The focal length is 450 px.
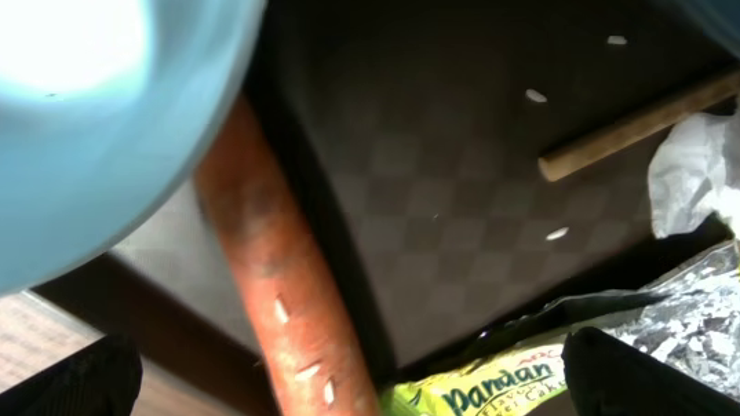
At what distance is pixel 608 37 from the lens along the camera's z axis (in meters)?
0.114

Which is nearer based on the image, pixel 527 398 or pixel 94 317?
pixel 94 317

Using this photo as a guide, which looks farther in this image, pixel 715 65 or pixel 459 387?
pixel 459 387

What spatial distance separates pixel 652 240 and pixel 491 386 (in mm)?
74

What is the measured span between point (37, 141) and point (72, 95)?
1.2 centimetres

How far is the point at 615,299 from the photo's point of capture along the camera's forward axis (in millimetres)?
147

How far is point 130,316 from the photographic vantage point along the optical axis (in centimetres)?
11.8

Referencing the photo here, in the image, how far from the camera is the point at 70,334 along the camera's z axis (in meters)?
0.130

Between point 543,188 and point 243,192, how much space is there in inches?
3.40

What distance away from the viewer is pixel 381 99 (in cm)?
11.1

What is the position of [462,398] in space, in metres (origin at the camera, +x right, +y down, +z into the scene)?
(0.033, 0.068, 0.162)

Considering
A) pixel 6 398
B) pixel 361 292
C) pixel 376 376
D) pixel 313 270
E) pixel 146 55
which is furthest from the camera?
pixel 376 376

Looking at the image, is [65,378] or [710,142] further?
[710,142]

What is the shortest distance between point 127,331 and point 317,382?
2.06 inches

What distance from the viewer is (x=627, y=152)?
0.132m

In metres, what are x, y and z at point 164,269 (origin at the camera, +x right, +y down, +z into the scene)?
(-0.057, 0.017, 0.123)

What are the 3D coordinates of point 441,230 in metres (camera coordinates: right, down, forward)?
(0.021, 0.007, 0.135)

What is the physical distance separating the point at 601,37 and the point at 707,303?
0.326 feet

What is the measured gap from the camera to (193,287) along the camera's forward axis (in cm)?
12.8

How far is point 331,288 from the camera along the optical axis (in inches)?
4.81

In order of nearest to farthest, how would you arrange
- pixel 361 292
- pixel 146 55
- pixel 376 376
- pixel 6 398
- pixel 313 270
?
pixel 6 398, pixel 146 55, pixel 313 270, pixel 361 292, pixel 376 376

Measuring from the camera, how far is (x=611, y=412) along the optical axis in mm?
85

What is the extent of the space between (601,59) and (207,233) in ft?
0.372
